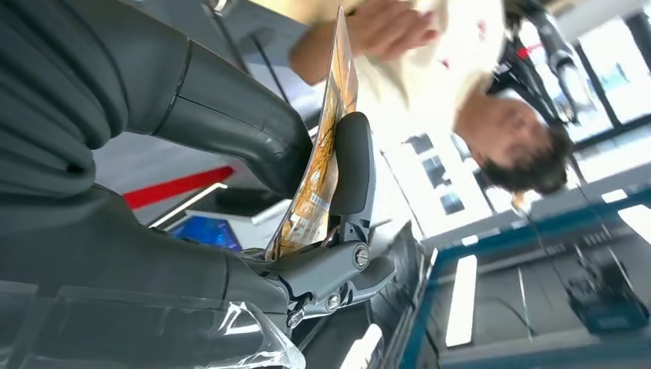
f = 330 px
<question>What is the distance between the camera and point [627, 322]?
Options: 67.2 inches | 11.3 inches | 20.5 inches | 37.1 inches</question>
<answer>67.2 inches</answer>
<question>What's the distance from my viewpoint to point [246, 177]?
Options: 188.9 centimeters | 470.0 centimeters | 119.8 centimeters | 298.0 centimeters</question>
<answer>119.8 centimeters</answer>
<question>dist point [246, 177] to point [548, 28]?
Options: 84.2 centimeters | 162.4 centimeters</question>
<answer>162.4 centimeters</answer>
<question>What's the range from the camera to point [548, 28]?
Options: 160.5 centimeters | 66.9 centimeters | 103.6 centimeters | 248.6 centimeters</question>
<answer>160.5 centimeters</answer>
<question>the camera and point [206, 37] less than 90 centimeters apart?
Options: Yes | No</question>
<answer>No</answer>
